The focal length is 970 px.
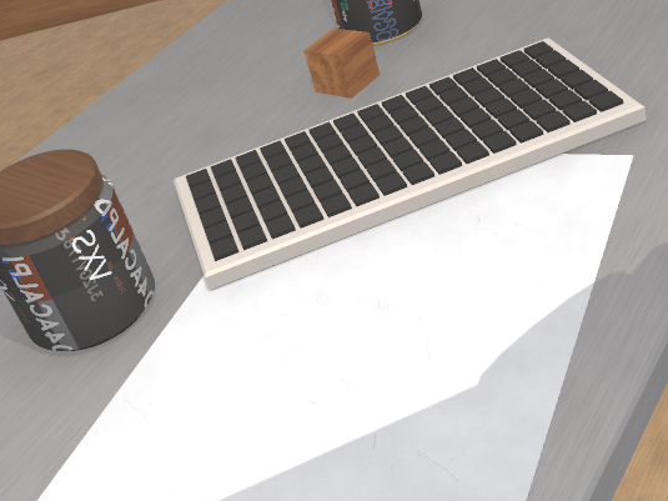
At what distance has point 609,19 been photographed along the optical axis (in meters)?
0.755

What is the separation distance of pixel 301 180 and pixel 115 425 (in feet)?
0.684

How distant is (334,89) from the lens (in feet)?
2.506

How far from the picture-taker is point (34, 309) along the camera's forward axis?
0.564 metres

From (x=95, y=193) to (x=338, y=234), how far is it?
152mm

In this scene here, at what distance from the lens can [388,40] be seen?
81.4cm

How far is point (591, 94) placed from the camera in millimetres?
642

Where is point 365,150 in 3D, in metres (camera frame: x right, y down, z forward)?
(0.021, -0.068, 0.658)

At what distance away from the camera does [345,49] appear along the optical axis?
0.742 m

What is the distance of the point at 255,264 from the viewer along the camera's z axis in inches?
23.63

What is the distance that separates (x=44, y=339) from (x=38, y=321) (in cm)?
1.5

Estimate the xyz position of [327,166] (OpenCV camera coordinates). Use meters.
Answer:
(-0.004, -0.057, 0.658)

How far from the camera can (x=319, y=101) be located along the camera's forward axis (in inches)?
30.17

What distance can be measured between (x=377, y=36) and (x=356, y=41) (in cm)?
6.9
